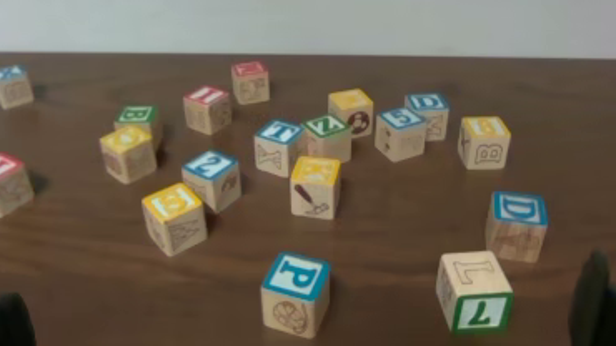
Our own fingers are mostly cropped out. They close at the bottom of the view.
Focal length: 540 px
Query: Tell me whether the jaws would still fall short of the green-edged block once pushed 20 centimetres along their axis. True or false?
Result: false
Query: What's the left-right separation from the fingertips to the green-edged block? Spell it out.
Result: right: nine centimetres
